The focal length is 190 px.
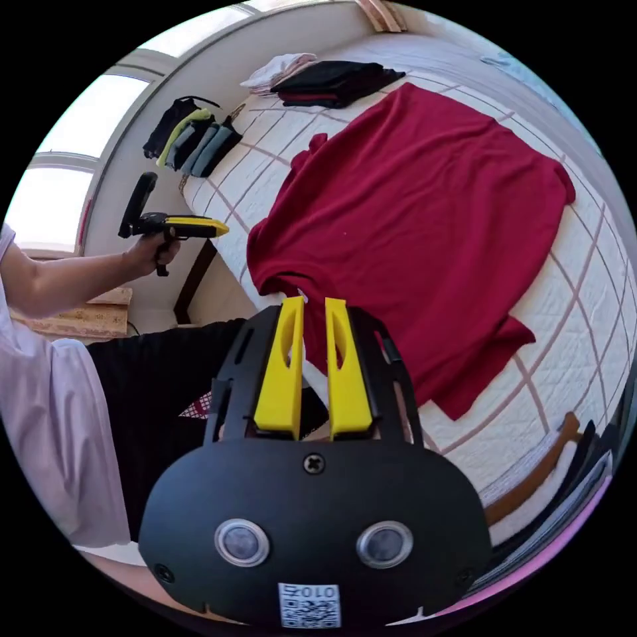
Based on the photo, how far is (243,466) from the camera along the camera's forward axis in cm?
4.3

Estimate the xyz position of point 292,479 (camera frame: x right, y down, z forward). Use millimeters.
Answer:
(-7, 43, 41)

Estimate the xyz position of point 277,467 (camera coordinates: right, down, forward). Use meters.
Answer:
(-0.012, 0.041, 0.044)

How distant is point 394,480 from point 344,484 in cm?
1.5

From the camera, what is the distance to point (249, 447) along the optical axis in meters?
0.048

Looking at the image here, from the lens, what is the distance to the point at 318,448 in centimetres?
4.8

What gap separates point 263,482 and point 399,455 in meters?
0.041

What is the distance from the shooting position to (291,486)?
0.040 metres

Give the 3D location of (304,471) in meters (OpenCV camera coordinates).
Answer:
(-0.004, 0.041, 0.043)

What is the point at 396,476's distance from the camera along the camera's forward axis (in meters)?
0.041

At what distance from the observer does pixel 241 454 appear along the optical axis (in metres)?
0.046

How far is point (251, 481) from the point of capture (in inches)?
1.57

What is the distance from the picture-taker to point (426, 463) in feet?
0.139

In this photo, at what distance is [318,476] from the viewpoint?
0.138 feet
